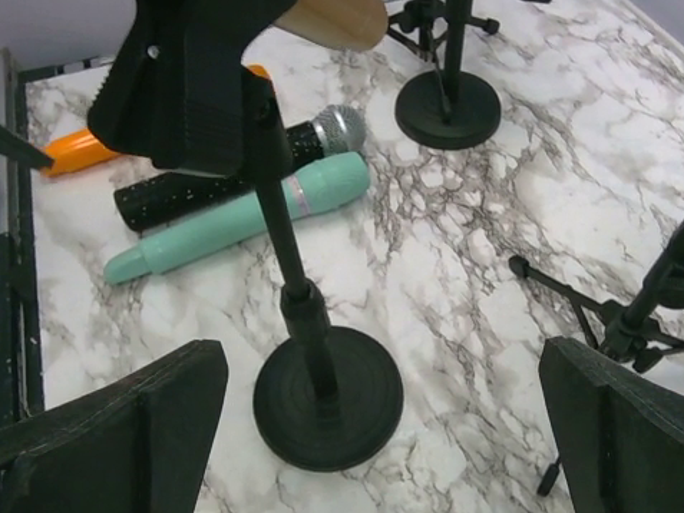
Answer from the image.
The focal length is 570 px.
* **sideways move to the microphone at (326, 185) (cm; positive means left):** 6.0
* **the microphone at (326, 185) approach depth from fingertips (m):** 0.294
